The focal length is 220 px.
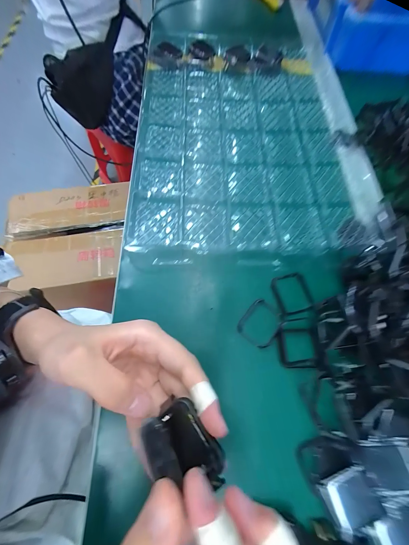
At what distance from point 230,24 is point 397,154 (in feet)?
1.40

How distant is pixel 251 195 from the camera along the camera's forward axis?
294mm

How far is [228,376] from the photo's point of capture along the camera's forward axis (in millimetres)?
227

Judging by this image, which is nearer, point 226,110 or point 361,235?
point 361,235

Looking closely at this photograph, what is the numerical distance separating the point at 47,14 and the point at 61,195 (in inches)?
16.11

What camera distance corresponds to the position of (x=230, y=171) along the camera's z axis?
30.8 cm

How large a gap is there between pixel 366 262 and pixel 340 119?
240 millimetres

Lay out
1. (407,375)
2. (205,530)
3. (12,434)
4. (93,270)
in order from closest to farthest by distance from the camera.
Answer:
1. (205,530)
2. (407,375)
3. (12,434)
4. (93,270)

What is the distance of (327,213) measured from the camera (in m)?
0.28

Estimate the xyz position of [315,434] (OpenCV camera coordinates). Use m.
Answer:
(0.098, 0.144, 0.197)

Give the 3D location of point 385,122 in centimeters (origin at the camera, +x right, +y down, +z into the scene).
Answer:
(26.1, -21.7, 32.9)

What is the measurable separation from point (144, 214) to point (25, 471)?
33.3 centimetres

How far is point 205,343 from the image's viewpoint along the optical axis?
0.23 metres

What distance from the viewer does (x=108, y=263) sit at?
0.60m

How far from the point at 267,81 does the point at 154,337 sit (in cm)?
45.4

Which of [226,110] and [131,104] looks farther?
[131,104]

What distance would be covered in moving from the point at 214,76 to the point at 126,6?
1.491ft

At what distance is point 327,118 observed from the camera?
1.134ft

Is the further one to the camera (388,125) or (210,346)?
(388,125)

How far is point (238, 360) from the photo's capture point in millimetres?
229

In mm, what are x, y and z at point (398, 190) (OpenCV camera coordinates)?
(268, -112, 312)

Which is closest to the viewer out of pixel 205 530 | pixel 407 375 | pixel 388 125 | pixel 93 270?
pixel 205 530

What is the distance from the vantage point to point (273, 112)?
14.10 inches
